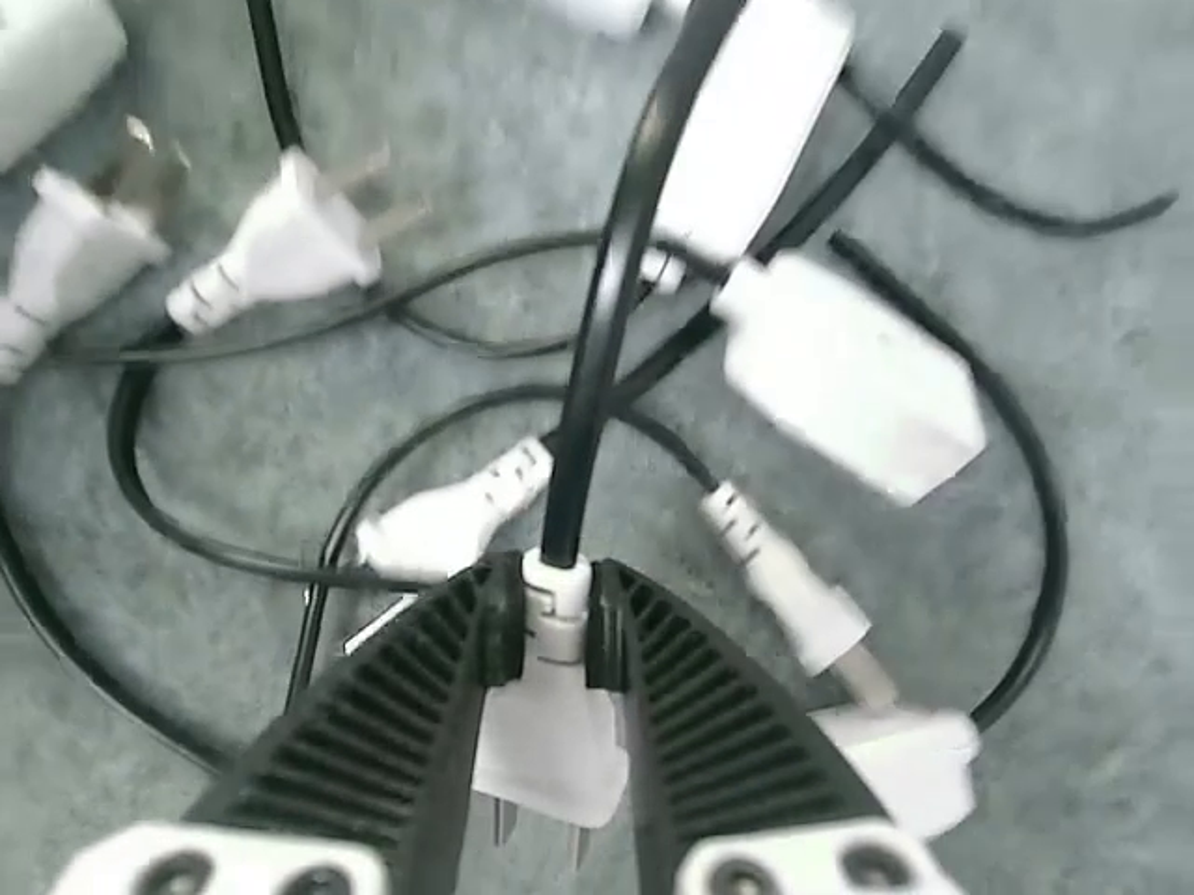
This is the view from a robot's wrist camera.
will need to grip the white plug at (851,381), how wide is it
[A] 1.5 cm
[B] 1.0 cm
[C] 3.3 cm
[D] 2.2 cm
[C] 3.3 cm
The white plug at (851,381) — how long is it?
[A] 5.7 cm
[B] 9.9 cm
[A] 5.7 cm
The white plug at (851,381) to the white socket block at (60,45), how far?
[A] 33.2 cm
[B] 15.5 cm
[B] 15.5 cm
